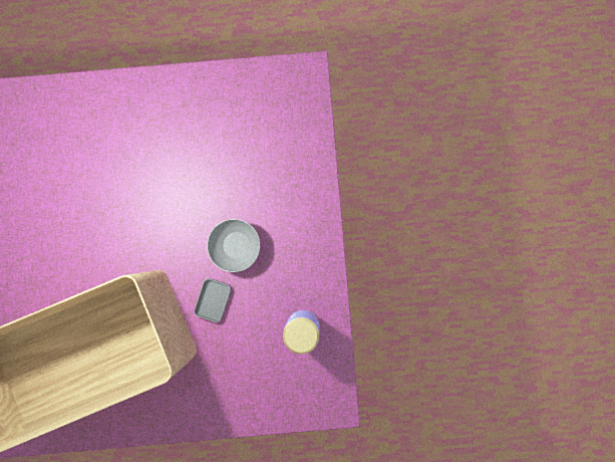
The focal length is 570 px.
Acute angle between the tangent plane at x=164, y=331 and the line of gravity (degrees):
0°
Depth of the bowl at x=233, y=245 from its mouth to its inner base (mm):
42 millimeters
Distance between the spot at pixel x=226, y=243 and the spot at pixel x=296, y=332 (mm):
249 millimeters
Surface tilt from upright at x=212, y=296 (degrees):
90°
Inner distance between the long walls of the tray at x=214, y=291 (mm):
54 millimeters
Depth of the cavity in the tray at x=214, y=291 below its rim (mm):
15 millimeters
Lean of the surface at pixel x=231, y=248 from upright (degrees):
90°
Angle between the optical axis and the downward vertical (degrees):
2°
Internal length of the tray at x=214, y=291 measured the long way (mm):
75 millimeters
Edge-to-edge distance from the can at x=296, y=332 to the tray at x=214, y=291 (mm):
128 millimeters
